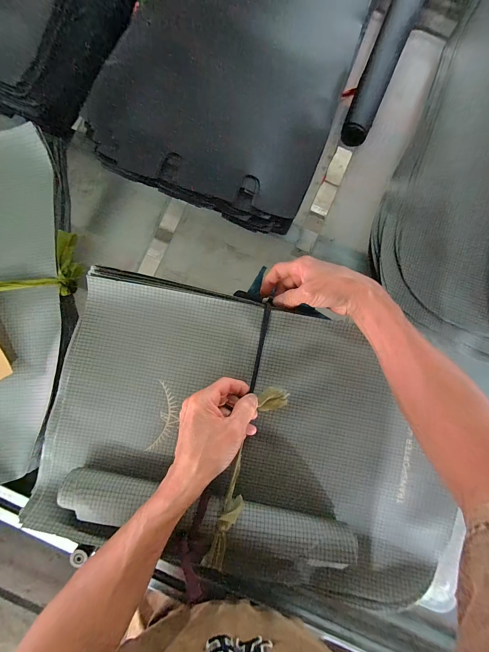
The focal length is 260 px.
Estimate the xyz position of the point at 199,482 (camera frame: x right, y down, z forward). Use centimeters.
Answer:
(-4.4, 15.1, 25.4)

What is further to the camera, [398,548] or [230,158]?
[230,158]

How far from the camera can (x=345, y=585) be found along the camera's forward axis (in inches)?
12.48

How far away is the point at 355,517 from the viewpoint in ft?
1.082

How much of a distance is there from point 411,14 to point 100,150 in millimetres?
539

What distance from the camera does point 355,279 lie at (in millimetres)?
305

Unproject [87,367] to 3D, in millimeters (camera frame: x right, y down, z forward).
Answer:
(-197, 52, 330)

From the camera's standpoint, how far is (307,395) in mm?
343

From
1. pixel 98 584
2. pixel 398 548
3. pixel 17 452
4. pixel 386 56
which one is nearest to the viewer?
pixel 98 584

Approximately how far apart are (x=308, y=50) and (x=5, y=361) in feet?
2.164

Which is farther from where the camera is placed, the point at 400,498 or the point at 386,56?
the point at 386,56

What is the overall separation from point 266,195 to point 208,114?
152 mm

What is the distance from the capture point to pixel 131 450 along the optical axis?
1.086 ft

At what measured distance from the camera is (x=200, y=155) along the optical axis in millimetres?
408

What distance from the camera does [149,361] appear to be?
34.1 centimetres

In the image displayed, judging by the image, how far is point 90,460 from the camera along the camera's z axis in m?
0.328

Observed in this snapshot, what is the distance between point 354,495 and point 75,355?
393 mm

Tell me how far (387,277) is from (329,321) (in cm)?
14.7

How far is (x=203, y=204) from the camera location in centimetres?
41.9

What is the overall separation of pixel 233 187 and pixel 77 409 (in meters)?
0.382

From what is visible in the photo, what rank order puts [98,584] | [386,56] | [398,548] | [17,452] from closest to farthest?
1. [98,584]
2. [398,548]
3. [17,452]
4. [386,56]

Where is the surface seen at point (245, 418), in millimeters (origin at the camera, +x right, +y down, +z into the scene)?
(1, 99, 282)
